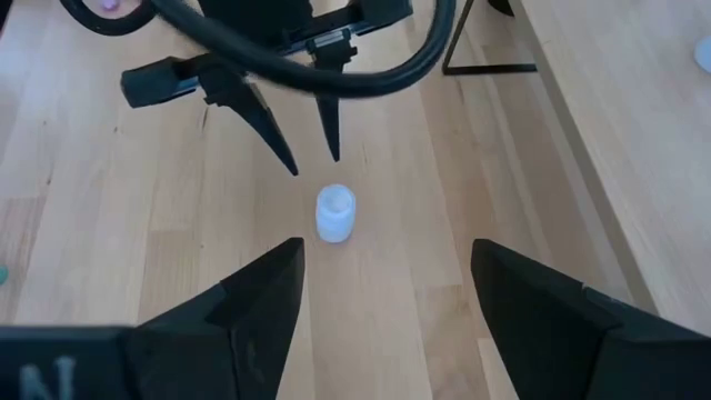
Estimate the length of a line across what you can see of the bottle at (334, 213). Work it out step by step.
True span ≈ 3.2 cm
Endpoints: (316, 213), (354, 213)
Span in pixels = 354 − 316 = 38 px
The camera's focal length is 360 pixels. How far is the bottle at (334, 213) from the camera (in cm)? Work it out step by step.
Distance from the camera = focal length × true span ÷ span in pixels = 360 × 3.2 ÷ 38 = 30.3 cm
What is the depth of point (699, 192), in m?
0.214
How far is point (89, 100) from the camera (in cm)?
37.6
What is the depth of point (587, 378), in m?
0.062
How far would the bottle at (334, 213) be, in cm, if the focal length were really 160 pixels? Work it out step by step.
Distance from the camera = focal length × true span ÷ span in pixels = 160 × 3.2 ÷ 38 = 13.5 cm
